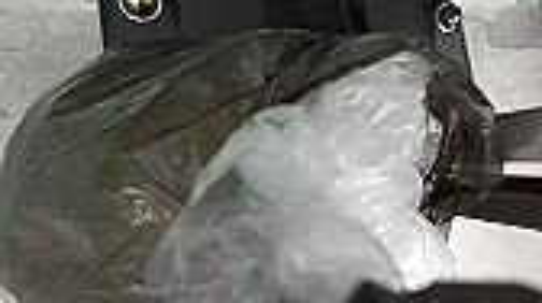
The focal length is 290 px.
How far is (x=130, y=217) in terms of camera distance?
0.145 metres

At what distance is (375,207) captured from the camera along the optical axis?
132mm

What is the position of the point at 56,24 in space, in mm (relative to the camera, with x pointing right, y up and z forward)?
(-475, 283, 648)

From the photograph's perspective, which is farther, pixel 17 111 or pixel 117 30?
pixel 17 111

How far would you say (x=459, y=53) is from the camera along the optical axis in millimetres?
597

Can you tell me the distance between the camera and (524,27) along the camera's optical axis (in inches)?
39.75

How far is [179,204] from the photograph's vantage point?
0.468 ft

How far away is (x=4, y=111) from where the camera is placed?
625mm

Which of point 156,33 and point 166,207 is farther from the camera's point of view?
point 156,33

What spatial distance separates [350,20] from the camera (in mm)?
521

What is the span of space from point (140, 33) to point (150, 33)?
14 mm

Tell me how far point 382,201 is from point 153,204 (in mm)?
109

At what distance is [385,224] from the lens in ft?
0.435

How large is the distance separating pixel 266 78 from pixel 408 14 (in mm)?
514

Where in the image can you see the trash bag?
(104, 201)

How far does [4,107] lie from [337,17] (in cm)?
71.0

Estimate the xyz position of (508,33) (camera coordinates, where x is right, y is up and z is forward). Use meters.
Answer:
(0.818, 0.407, 1.008)

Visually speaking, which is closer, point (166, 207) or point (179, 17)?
point (166, 207)
